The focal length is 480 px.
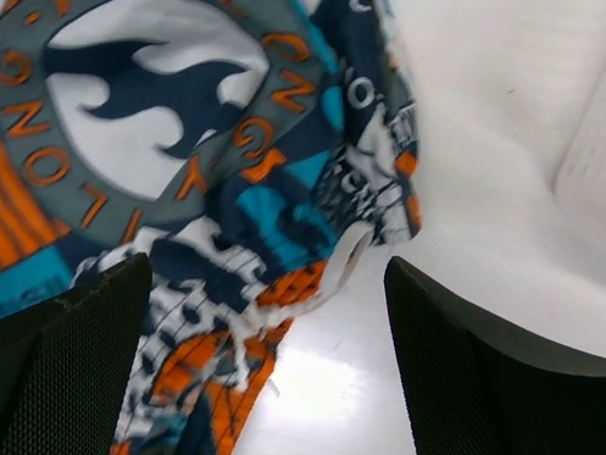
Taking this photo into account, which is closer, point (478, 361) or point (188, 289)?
point (478, 361)

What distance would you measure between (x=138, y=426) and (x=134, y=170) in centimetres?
13.8

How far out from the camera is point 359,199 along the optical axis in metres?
0.229

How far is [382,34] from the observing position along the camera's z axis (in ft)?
0.708

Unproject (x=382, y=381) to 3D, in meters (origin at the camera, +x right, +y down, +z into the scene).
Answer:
(0.046, 0.090, 0.283)

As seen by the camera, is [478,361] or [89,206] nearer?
[478,361]

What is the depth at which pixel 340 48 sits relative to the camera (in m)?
0.213

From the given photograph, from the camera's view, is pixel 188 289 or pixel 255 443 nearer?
pixel 188 289

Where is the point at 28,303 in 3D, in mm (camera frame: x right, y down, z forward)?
(-142, 39, 239)

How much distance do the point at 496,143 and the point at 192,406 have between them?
0.221 m

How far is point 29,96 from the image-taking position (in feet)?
0.726

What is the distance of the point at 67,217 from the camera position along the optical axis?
23.6 centimetres

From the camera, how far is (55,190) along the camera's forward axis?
234mm

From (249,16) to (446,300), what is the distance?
0.142m

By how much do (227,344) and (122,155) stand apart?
11.2 cm

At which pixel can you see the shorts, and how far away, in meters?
[128, 136], 0.232 meters

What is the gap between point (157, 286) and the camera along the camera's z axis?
224 mm

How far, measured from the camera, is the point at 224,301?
0.763ft
